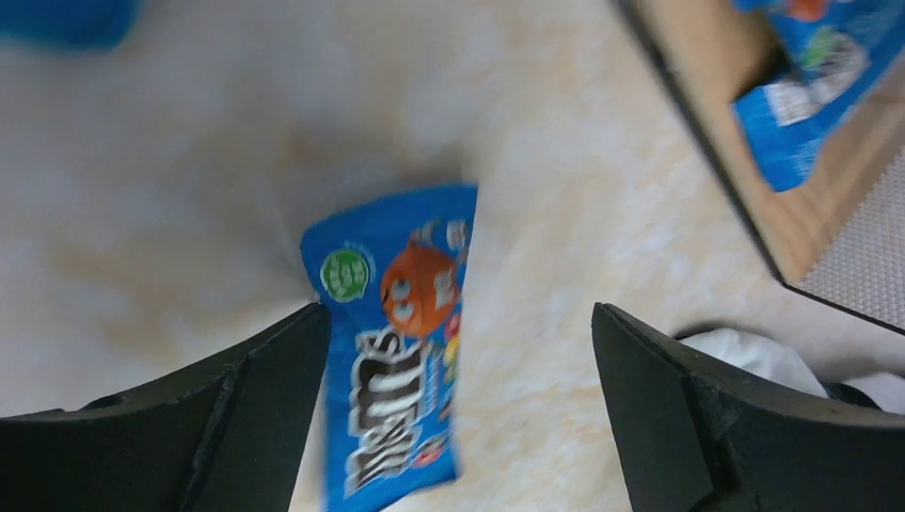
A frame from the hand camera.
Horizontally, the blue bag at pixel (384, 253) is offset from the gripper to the left.
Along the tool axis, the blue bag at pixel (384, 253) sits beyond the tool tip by 11 millimeters.
